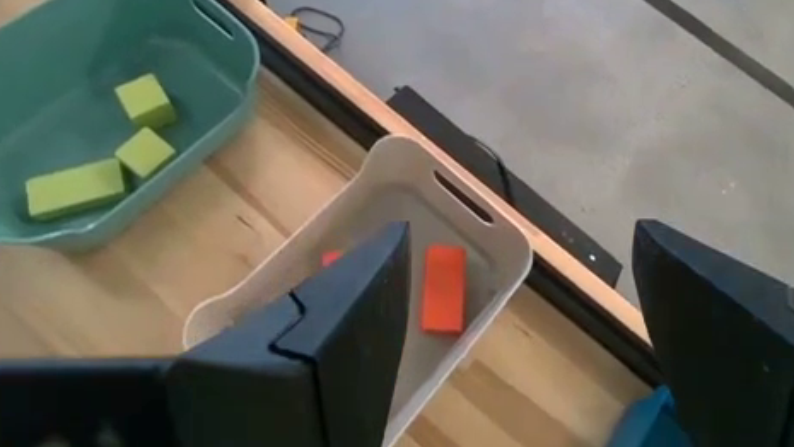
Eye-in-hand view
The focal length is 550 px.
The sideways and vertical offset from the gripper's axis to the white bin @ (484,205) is 0.6 centimeters to the left and 11.9 centimeters down.
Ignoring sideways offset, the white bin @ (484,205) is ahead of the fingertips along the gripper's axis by 25.6 centimeters.
